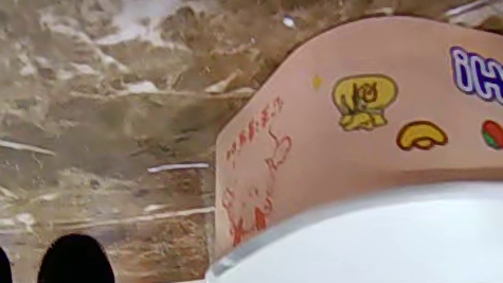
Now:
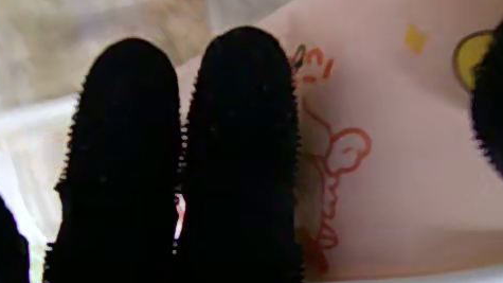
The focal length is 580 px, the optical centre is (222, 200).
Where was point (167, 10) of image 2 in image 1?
[179, 227]
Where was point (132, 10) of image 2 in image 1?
[151, 224]
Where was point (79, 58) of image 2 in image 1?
hidden
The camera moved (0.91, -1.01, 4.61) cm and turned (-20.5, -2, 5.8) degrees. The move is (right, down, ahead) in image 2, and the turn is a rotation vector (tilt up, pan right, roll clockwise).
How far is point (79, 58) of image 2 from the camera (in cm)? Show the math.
Same point in image 1: hidden, so can't triangulate
Depth by eye ~ 32.6 cm
